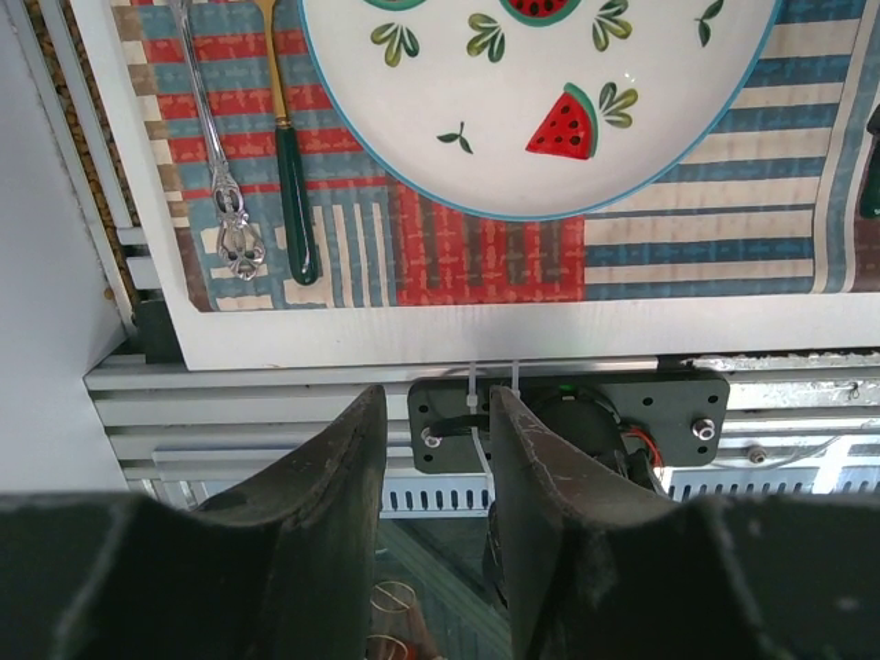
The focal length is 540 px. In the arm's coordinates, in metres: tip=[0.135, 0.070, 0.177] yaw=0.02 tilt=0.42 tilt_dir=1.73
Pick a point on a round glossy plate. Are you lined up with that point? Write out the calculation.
Round glossy plate: pixel (512, 109)
Spot straight below the gripper: (457, 234)
Offset right in the picture ≈ 0.026 m
Offset up in the picture ≈ 0.064 m
Picture right, in the arm's axes = (cos(yaw), sin(yaw)) = (cos(0.02), sin(0.02)) = (1.000, 0.020)
Picture up, in the arm's axes = (-sin(yaw), cos(yaw)) = (-0.020, 1.000)
Move = offset right * picture right + offset up * picture up = 0.026 * (1.000, 0.020) + 0.064 * (-0.020, 1.000) = (0.025, 0.065) m
New position = tip + move = (0.135, 0.070) + (0.025, 0.065) = (0.160, 0.135) m
Distance to move = sqrt(0.025^2 + 0.065^2) = 0.070 m
Lined up (within 0.02 m)? 0.070 >= 0.02, so no
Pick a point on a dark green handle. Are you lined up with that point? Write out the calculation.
Dark green handle: pixel (294, 200)
Spot straight below the gripper: (457, 234)
Offset right in the picture ≈ -0.086 m
Offset up in the picture ≈ 0.021 m
Picture right, in the arm's axes = (cos(yaw), sin(yaw)) = (cos(0.02), sin(0.02)) = (1.000, 0.020)
Picture up, in the arm's axes = (-sin(yaw), cos(yaw)) = (-0.020, 1.000)
Move = offset right * picture right + offset up * picture up = -0.086 * (1.000, 0.020) + 0.021 * (-0.020, 1.000) = (-0.086, 0.019) m
New position = tip + move = (0.135, 0.070) + (-0.086, 0.019) = (0.049, 0.089) m
Distance to move = sqrt((-0.086)^2 + 0.019^2) = 0.088 m
Lined up (within 0.02 m)? 0.088 >= 0.02, so no
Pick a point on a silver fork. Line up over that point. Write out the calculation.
Silver fork: pixel (239, 244)
Spot straight below the gripper: (457, 234)
Offset right in the picture ≈ -0.121 m
Offset up in the picture ≈ -0.005 m
Picture right, in the arm's axes = (cos(yaw), sin(yaw)) = (cos(0.02), sin(0.02)) = (1.000, 0.020)
Picture up, in the arm's axes = (-sin(yaw), cos(yaw)) = (-0.020, 1.000)
Move = offset right * picture right + offset up * picture up = -0.121 * (1.000, 0.020) + (-0.005) * (-0.020, 1.000) = (-0.121, -0.007) m
New position = tip + move = (0.135, 0.070) + (-0.121, -0.007) = (0.014, 0.063) m
Distance to move = sqrt((-0.121)^2 + (-0.007)^2) = 0.121 m
Lined up before moving (within 0.02 m)? 0.121 >= 0.02, so no
